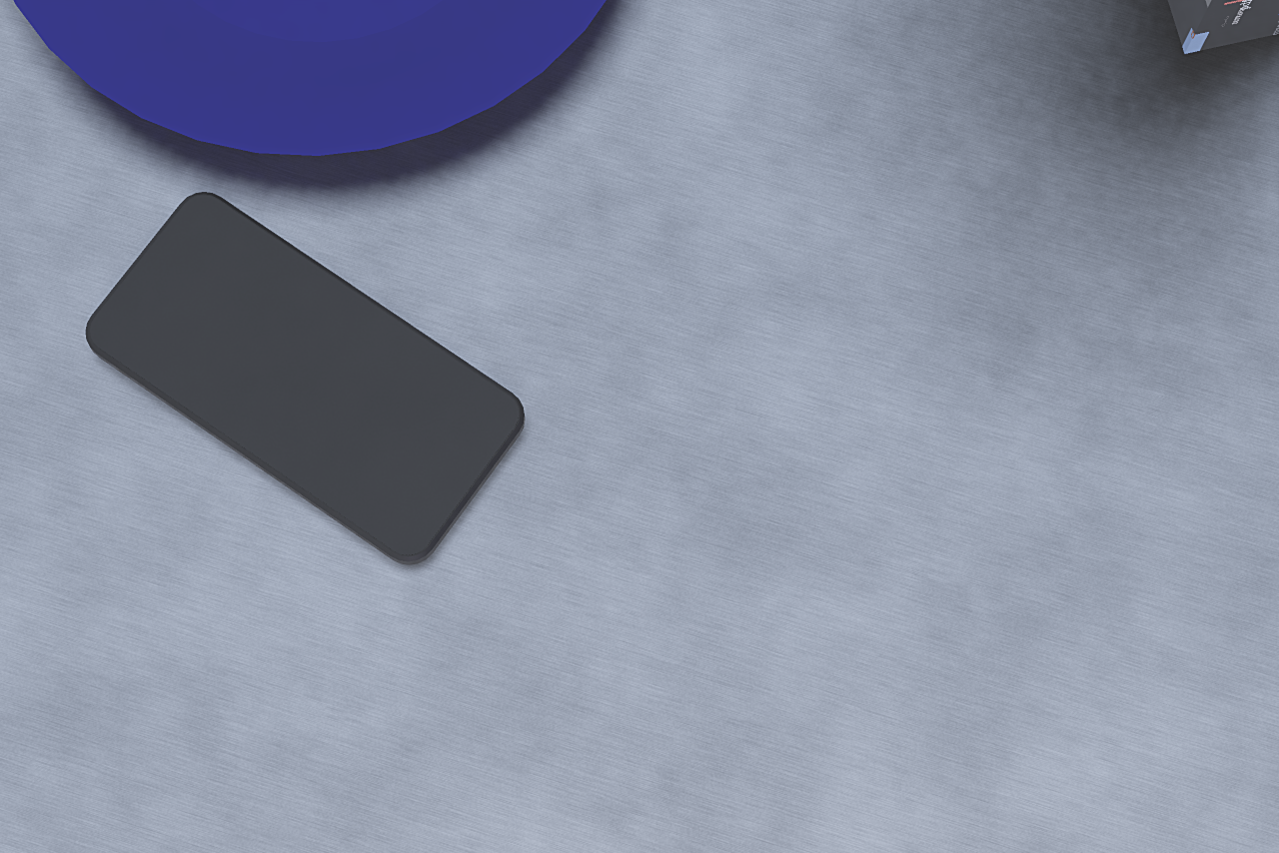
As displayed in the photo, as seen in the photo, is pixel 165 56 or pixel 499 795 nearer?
pixel 499 795

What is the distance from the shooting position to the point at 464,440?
94.2 centimetres

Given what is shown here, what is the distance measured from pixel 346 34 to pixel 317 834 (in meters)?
0.30

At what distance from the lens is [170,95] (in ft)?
3.17

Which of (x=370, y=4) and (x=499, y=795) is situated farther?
(x=370, y=4)

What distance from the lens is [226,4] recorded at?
0.99 m

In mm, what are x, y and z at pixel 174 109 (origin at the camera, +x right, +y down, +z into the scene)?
(-171, -116, 962)

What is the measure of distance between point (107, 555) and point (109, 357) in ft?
0.24

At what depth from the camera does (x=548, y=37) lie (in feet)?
3.19

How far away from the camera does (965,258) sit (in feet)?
3.19

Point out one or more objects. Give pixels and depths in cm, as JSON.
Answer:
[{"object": "phone", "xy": [306, 377], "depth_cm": 94.9}]

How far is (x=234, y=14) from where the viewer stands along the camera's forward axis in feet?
3.26

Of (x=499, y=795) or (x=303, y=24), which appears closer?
(x=499, y=795)

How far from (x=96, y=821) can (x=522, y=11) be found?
1.097 ft

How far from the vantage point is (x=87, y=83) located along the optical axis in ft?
3.16

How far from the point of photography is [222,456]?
0.95 metres

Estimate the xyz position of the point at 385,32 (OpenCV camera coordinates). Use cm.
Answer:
(-9.6, -14.9, 99.1)

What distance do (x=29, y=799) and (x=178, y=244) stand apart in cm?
20.7
